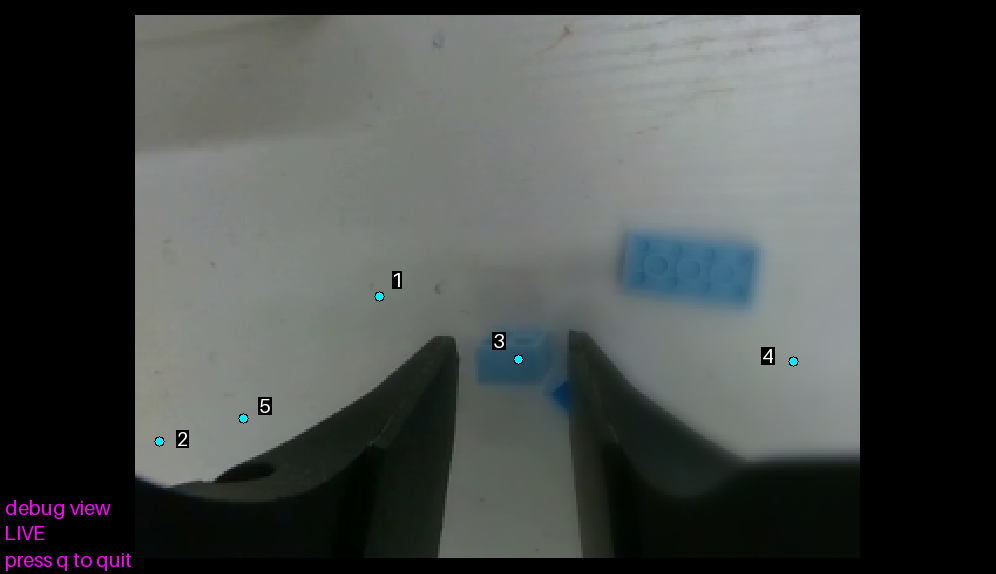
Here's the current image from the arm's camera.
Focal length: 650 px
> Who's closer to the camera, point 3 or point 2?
I'd say point 3.
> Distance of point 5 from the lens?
Its depth is about 19.3 cm.
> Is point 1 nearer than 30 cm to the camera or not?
Yes
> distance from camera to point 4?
About 15.6 cm.
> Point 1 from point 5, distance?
The distance is about 5.7 cm.
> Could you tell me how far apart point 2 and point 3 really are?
My estimate is 11.7 cm.
